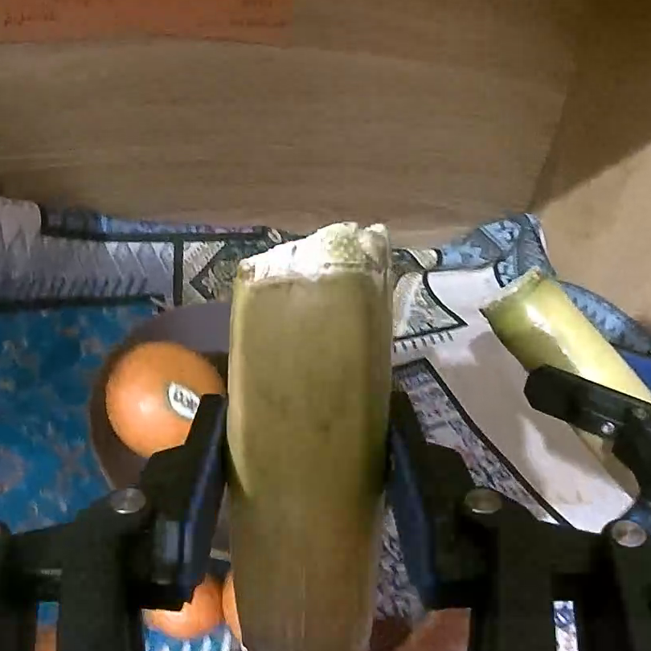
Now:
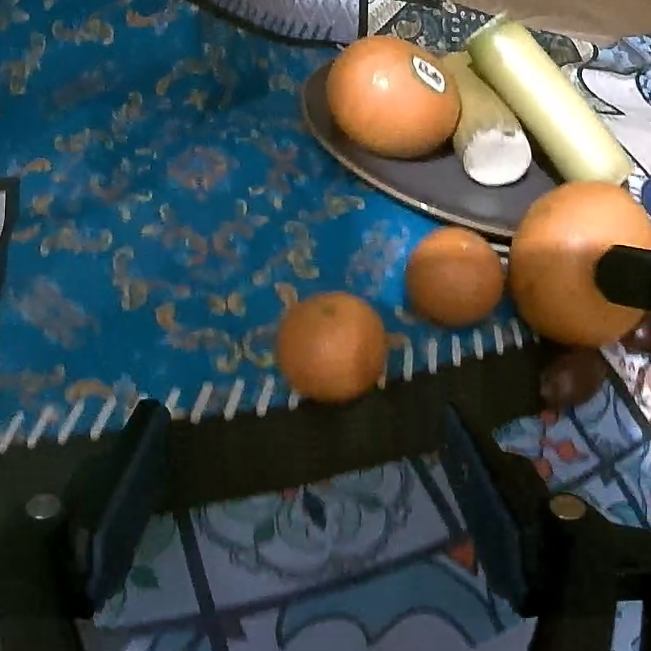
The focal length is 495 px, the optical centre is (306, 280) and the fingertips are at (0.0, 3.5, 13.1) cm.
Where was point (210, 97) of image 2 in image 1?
[18, 381]
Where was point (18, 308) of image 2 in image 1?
out of view
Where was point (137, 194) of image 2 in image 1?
out of view
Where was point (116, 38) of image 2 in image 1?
out of view
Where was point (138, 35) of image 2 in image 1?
out of view
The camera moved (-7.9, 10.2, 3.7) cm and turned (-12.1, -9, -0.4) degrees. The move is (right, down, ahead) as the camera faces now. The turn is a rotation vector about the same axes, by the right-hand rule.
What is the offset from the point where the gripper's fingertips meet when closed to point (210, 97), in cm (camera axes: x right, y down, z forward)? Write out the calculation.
Match in image 1: (18, 381)
Lens distortion: too large to triangulate
Depth by eye ≈ 25.7 cm
Right of the camera ≈ -5.3 cm
Down from the camera ≈ -10.1 cm
Offset = (right, down, depth) - fingertips = (-5.3, -10.1, 25.7) - (0.0, 3.5, 13.1) = (-5.3, -13.6, 12.6) cm
If I closed now, would that point be between the fingertips? no
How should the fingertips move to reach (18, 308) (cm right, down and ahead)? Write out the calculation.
Match in image 1: out of view, so can't triangulate
Depth by eye ≈ 16.3 cm
Right of the camera ≈ -10.9 cm
Down from the camera ≈ 1.0 cm
Offset = (right, down, depth) - fingertips = (-10.9, 1.0, 16.3) - (0.0, 3.5, 13.1) = (-10.9, -2.5, 3.2) cm
If I closed now, would that point be between the fingertips? no
